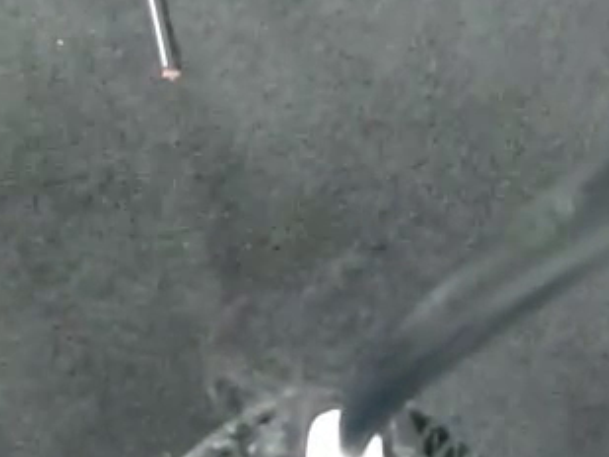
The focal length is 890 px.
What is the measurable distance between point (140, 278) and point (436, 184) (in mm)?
75

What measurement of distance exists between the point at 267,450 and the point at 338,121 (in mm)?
121

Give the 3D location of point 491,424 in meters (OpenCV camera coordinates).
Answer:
(0.045, 0.047, 0.210)

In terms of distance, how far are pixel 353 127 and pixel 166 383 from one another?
76 millimetres

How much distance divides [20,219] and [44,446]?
0.173 feet

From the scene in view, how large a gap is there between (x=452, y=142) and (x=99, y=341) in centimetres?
9.7

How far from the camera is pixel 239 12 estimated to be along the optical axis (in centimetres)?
22.6

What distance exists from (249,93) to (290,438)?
0.12 m

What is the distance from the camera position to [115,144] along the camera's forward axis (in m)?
0.22

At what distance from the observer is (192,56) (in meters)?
0.22

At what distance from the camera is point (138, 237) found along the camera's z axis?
8.57 inches

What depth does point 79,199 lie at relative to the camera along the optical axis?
0.22m

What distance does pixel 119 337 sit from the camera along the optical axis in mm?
214

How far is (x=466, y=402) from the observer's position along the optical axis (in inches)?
8.31

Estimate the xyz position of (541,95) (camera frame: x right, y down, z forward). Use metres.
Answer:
(0.059, -0.033, 0.223)

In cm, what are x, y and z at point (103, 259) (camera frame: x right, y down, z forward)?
(-4.7, 0.7, 21.7)

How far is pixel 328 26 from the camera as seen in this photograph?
22.6 cm

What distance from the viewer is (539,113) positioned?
0.22 meters
